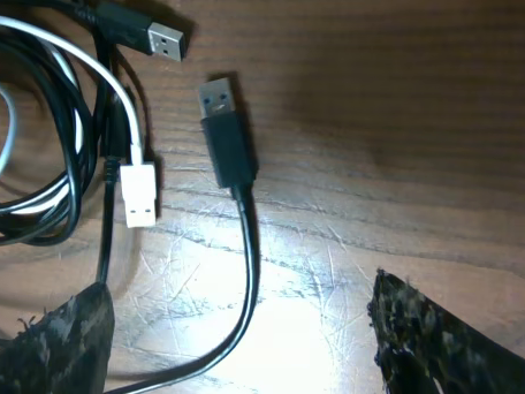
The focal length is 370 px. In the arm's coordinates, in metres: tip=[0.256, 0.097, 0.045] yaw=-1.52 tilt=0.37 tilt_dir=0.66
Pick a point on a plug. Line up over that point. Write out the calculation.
Plug: at (137, 174)
Going straight down, the gripper lands at: (264, 254)
Gap right in the image ≈ -0.049 m
Gap up in the image ≈ 0.032 m
Image right, in the arm's axes = (cos(yaw), sin(yaw)) = (cos(-1.52), sin(-1.52)) = (0.051, -0.999)
Image up, in the arm's axes = (-sin(yaw), cos(yaw)) = (0.999, 0.051)
Move = gap right * image right + gap up * image up = -0.049 * (0.051, -0.999) + 0.032 * (0.999, 0.051) = (0.029, 0.051) m
New position = tip + move = (0.256, 0.097) + (0.029, 0.051) = (0.285, 0.148) m
Distance to move = sqrt(0.029^2 + 0.051^2) = 0.059 m
Lined up to begin with (within 0.02 m)? 0.059 >= 0.02, so no
